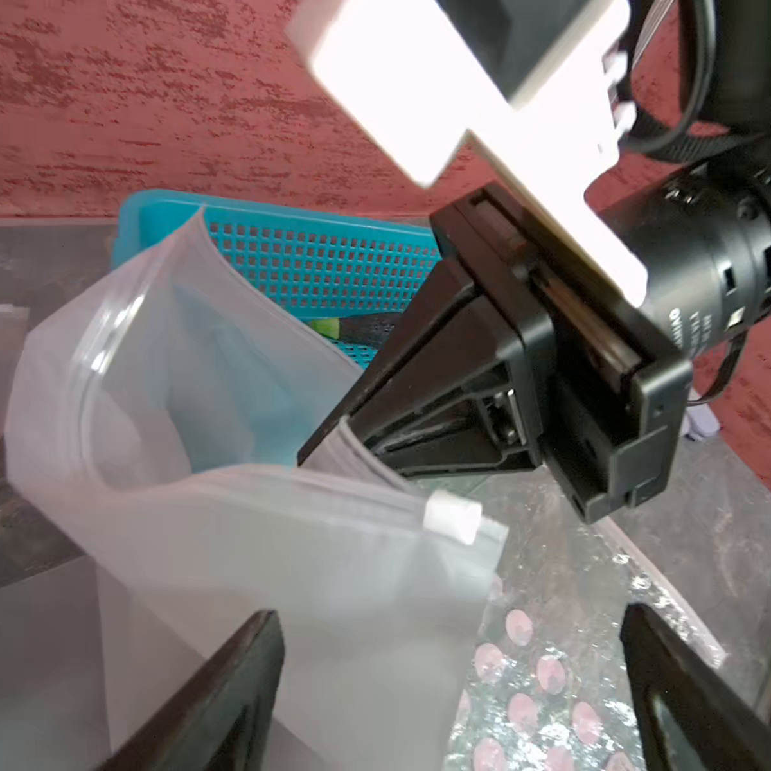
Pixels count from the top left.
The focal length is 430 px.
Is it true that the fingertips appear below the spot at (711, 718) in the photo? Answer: No.
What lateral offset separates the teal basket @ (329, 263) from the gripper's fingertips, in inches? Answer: It comes to 4.9 inches to the left.
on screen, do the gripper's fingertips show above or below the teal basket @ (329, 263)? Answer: The gripper's fingertips appear below the teal basket @ (329, 263) in the 2D image.
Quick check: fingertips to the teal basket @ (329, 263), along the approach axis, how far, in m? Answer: It's 0.387 meters.
